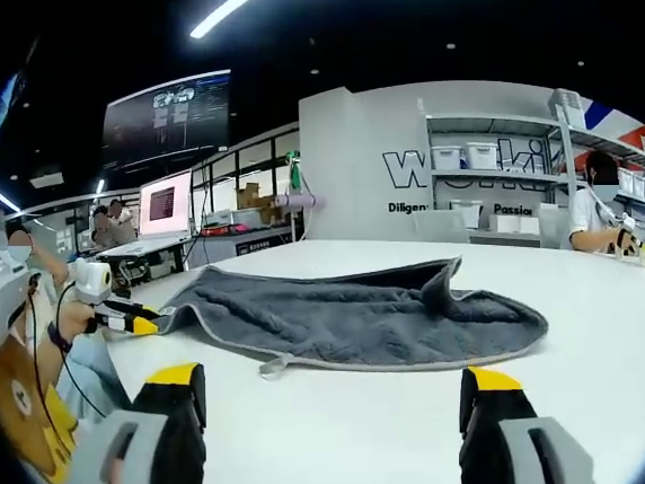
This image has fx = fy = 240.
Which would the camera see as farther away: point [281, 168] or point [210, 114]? point [281, 168]
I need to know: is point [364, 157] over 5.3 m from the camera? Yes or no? No.
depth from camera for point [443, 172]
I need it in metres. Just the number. 1.87
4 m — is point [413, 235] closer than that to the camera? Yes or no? Yes.
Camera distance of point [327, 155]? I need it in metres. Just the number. 2.78
